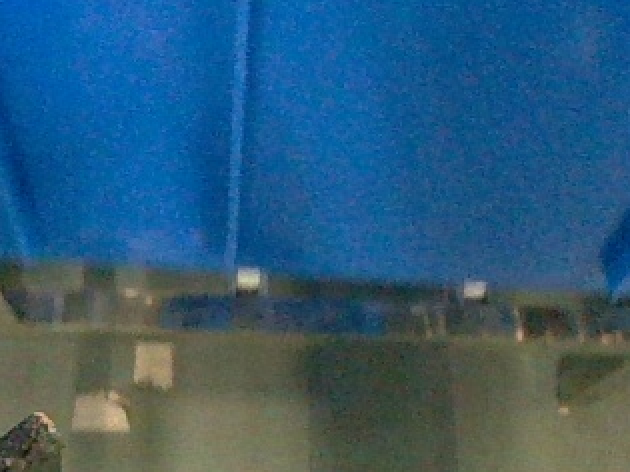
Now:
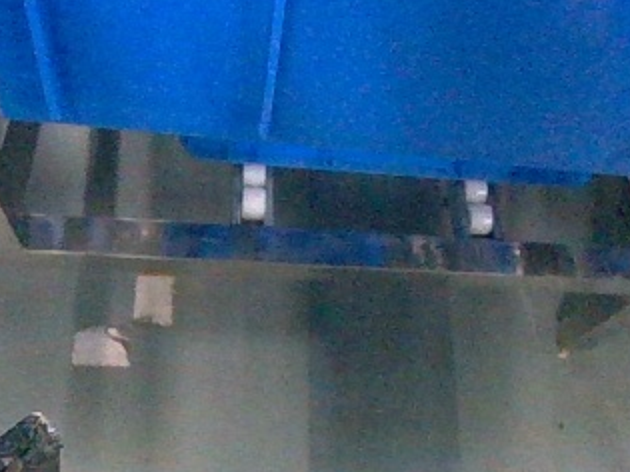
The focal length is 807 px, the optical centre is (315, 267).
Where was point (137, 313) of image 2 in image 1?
[136, 377]
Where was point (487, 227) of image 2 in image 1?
[480, 296]
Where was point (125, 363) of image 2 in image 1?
[125, 425]
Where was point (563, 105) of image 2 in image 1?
[522, 234]
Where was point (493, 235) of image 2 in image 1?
[488, 301]
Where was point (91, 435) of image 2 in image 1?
out of view
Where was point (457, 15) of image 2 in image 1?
[411, 163]
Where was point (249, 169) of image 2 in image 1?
hidden
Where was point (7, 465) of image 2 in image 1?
on the gripper
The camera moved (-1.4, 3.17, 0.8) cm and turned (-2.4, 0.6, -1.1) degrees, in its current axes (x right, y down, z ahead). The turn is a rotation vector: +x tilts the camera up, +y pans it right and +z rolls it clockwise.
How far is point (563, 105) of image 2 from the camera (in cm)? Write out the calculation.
Same point in image 1: (522, 234)
Lens distortion: small
Without the rotation = (522, 234) rotated by (2.4, -0.6, 1.1) degrees = (514, 204)
Shift in y = 204 − 105 = 99 px
Pixels from centre = 204 − 267 = -63 px
Depth = (focal length × move down − pixels from centre × move ahead) ÷ shift = (807 × 3.17 − (-63) × 0.8) ÷ 99 = (2558.19 − (-50.4)) ÷ 99 = 2608.59 ÷ 99 = 26.3 cm
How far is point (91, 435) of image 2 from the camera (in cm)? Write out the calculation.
Same point in image 1: out of view, so can't triangulate
Estimated depth ≈ 91.8 cm
